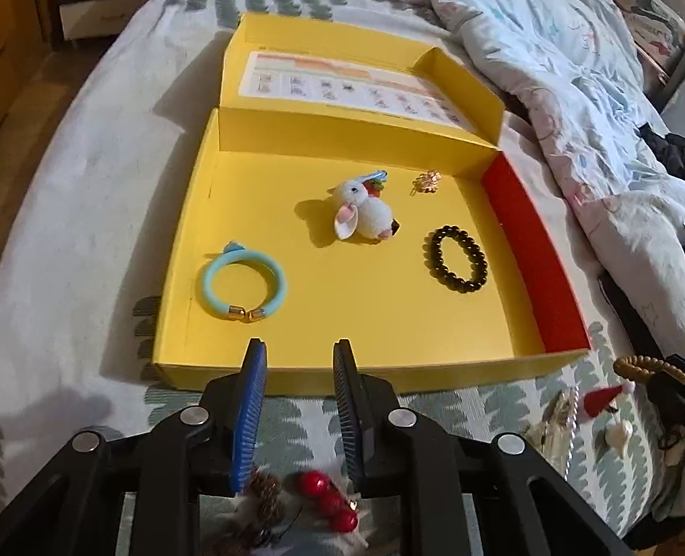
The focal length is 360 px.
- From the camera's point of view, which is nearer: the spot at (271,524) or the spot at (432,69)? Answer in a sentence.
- The nearer one is the spot at (271,524).
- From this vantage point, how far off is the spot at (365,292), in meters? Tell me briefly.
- Maybe 0.292 meters.
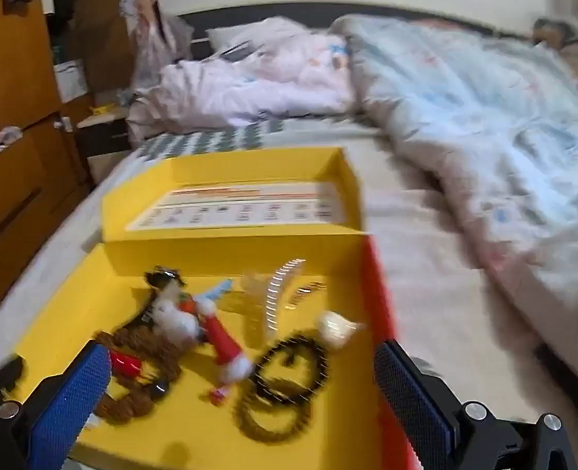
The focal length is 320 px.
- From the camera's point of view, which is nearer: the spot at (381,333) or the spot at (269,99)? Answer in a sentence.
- The nearer one is the spot at (381,333).
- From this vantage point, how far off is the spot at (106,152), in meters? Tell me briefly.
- Maybe 1.409 meters.
